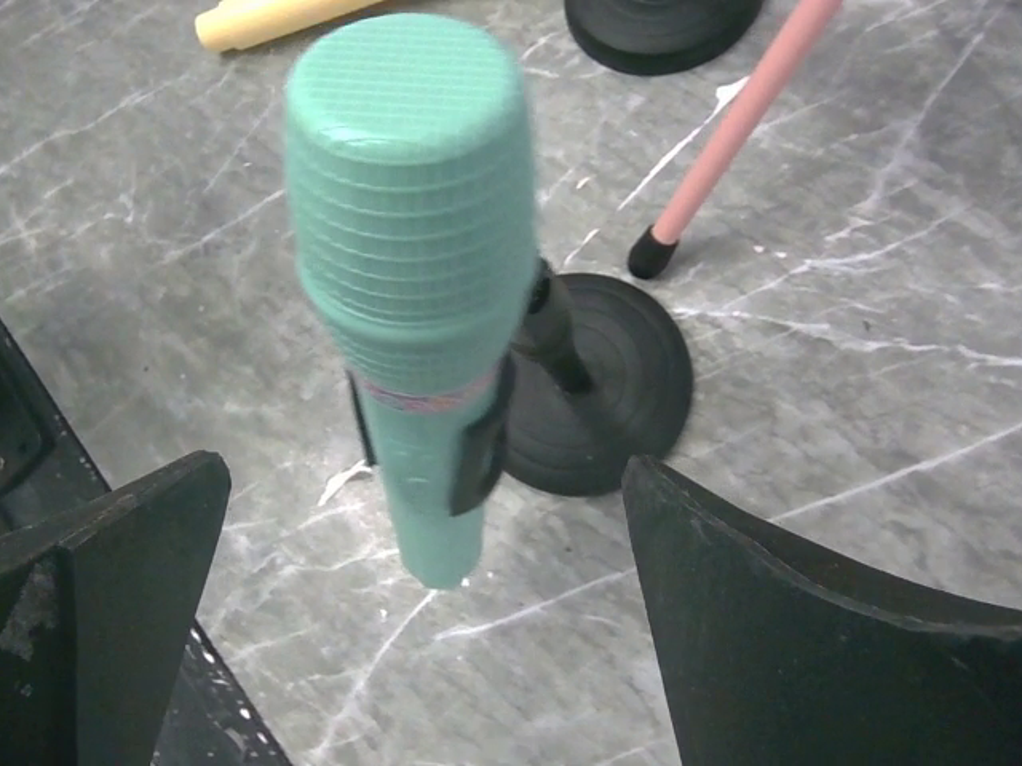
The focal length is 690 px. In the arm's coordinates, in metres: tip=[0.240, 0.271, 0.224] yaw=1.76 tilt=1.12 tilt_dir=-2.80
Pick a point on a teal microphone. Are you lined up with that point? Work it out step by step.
Teal microphone: pixel (408, 147)
Spot straight below the gripper: (461, 479)
Error right in the picture: about 0.019 m, ignoring height (the point only appears left of the landing spot because of the viewpoint)
Error up in the picture: about 0.037 m
Picture right, in the arm's axes = (cos(yaw), sin(yaw)) = (cos(1.76), sin(1.76)) = (-0.188, 0.982)
Picture up, in the arm's axes = (-sin(yaw), cos(yaw)) = (-0.982, -0.188)
Move = error right * picture right + error up * picture up = 0.019 * (-0.188, 0.982) + 0.037 * (-0.982, -0.188) = (-0.040, 0.012) m
Goal = tip + move = (0.240, 0.271) + (-0.040, 0.012) = (0.200, 0.283) m
Distance to move = sqrt((-0.040)^2 + 0.012^2) = 0.042 m
Lined up (within 0.02 m)? 0.042 >= 0.02, so no
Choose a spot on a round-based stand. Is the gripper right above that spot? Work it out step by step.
Round-based stand: pixel (577, 434)
Spot straight below the gripper: (461, 479)
Error right in the picture: about 0.010 m
Error up in the picture: about 0.036 m
Picture right, in the arm's axes = (cos(yaw), sin(yaw)) = (cos(1.76), sin(1.76)) = (-0.188, 0.982)
Picture up, in the arm's axes = (-sin(yaw), cos(yaw)) = (-0.982, -0.188)
Move = error right * picture right + error up * picture up = 0.010 * (-0.188, 0.982) + 0.036 * (-0.982, -0.188) = (-0.037, 0.003) m
Goal = tip + move = (0.240, 0.271) + (-0.037, 0.003) = (0.203, 0.274) m
Distance to move = sqrt((-0.037)^2 + 0.003^2) = 0.037 m
Lined up (within 0.02 m)? 0.037 >= 0.02, so no
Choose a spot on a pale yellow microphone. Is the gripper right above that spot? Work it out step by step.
Pale yellow microphone: pixel (229, 35)
Spot straight below the gripper: (461, 479)
Error right in the picture: about -0.203 m
Error up in the picture: about 0.306 m
Picture right, in the arm's axes = (cos(yaw), sin(yaw)) = (cos(1.76), sin(1.76)) = (-0.188, 0.982)
Picture up, in the arm's axes = (-sin(yaw), cos(yaw)) = (-0.982, -0.188)
Move = error right * picture right + error up * picture up = -0.203 * (-0.188, 0.982) + 0.306 * (-0.982, -0.188) = (-0.262, -0.257) m
Goal = tip + move = (0.240, 0.271) + (-0.262, -0.257) = (-0.022, 0.014) m
Distance to move = sqrt((-0.262)^2 + (-0.257)^2) = 0.367 m
Lined up (within 0.02 m)? 0.367 >= 0.02, so no
